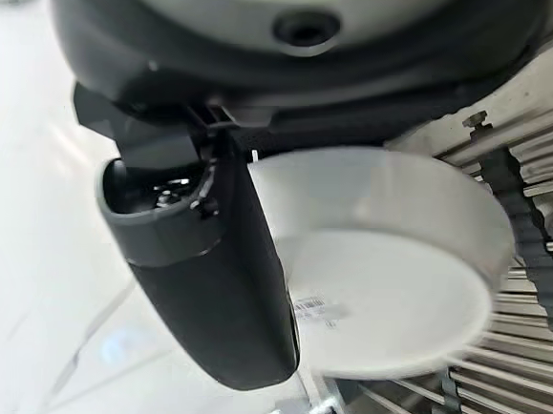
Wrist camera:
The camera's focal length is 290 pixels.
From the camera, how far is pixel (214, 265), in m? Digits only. 0.06
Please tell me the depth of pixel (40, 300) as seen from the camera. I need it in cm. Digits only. 37
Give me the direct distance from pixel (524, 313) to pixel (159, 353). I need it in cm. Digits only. 42
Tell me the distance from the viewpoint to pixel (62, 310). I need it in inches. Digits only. 15
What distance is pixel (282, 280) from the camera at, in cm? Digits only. 8
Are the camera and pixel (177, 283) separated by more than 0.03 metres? yes
